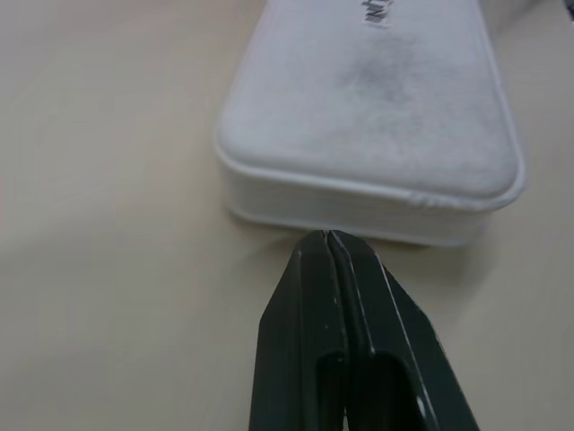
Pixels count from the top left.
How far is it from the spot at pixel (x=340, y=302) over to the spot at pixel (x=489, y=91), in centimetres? ~8.9 cm
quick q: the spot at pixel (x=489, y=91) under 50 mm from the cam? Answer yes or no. no
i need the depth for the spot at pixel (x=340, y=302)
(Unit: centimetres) ~6.2 cm
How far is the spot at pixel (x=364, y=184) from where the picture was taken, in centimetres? ~9.3 cm
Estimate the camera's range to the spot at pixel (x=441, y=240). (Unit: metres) ~0.108 m
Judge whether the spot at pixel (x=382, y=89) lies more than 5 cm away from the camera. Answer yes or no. yes
